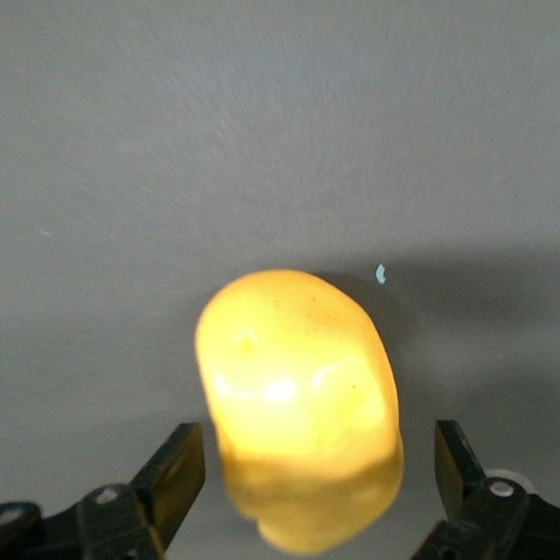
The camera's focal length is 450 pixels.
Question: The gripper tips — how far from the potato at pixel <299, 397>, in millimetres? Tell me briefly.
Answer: From the fingertips, the distance to the potato at pixel <299, 397> comes to 49 millimetres.

